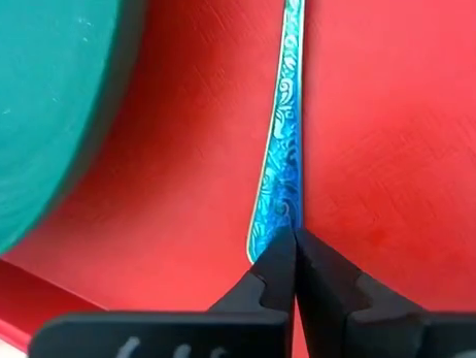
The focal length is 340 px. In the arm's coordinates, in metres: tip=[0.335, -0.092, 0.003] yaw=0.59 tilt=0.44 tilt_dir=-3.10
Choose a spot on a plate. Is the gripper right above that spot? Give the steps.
Plate: at (11, 122)
Where the gripper would land: (298, 234)
Gap right in the image ≈ -0.132 m
Gap up in the image ≈ 0.040 m
Image right, in the arm's axes = (cos(yaw), sin(yaw)) = (cos(0.59), sin(0.59)) = (0.831, 0.556)
Image up, in the arm's axes = (-sin(yaw), cos(yaw)) = (-0.556, 0.831)
Move = gap right × image right + gap up × image up = -0.132 × (0.831, 0.556) + 0.040 × (-0.556, 0.831) = (-0.132, -0.040) m
Target = tip + move = (0.335, -0.092) + (-0.132, -0.040) = (0.203, -0.132) m
Distance to move = √((-0.132)² + (-0.040)²) = 0.138 m
Lined up (within 0.02 m)? 0.138 ≥ 0.02, so no
